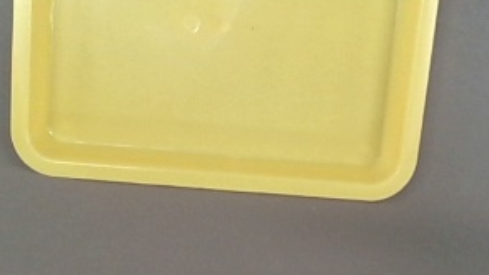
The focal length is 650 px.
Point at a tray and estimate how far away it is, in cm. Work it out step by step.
Location: (226, 7)
Endpoints: (16, 2), (432, 33)
Span in the image = √((432 - 16)² + (33 - 2)²) = 417 px
True span ≈ 33.2 cm
Distance from the camera = focal length · true span / span in the image = 650 · 33.2 / 417 = 51.8 cm
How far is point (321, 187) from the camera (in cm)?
53.9
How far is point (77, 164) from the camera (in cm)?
52.9
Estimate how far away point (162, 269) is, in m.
0.570
